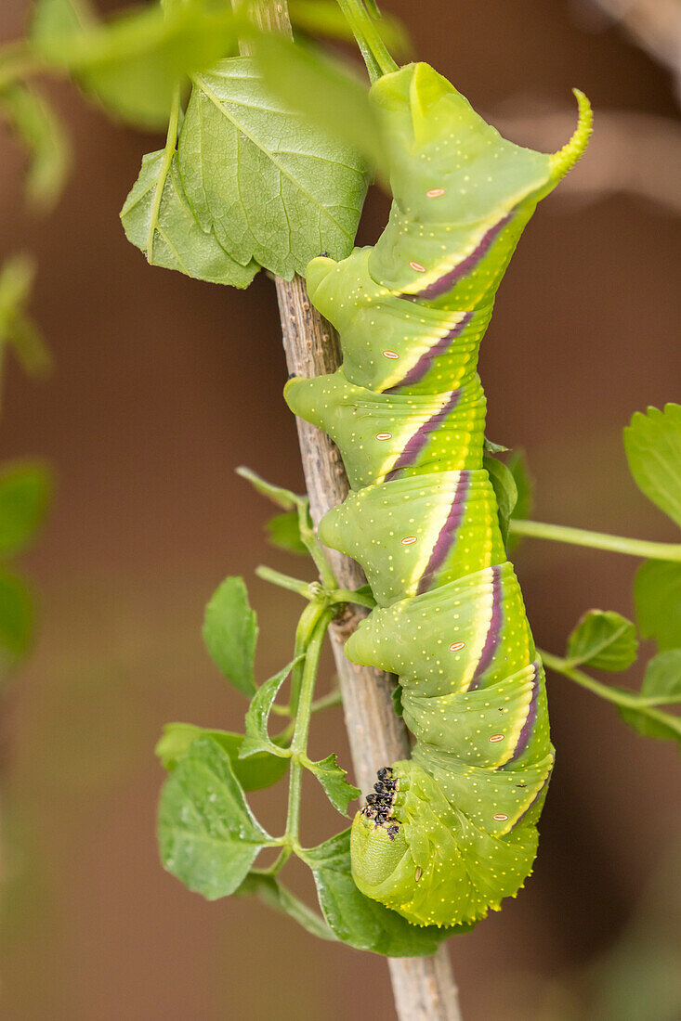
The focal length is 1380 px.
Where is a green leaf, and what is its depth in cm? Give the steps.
Location: (266, 174)
Edge pixels: (194, 78), (333, 257)
Size in pixels = √((333 − 194)² + (257 − 78)²) = 227 px
True size ≈ 1.9 cm
Distance = focal length × true size ÷ size in pixels = 1380 × 1.9 ÷ 227 = 11.6 cm
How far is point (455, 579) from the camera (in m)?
0.122
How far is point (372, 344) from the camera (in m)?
0.118
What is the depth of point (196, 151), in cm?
11.5
